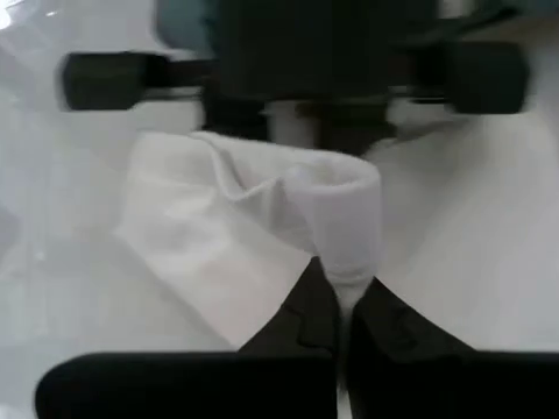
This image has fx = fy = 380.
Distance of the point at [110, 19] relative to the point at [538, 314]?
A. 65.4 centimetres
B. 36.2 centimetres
B
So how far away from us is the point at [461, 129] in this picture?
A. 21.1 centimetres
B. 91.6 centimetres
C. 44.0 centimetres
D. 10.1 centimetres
A
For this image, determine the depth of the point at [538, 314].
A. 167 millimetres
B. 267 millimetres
A
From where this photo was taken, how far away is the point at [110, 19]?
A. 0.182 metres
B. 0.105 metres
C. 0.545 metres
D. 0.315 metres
D
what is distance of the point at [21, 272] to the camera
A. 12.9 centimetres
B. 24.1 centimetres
B
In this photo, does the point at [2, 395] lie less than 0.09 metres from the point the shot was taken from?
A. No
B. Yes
A
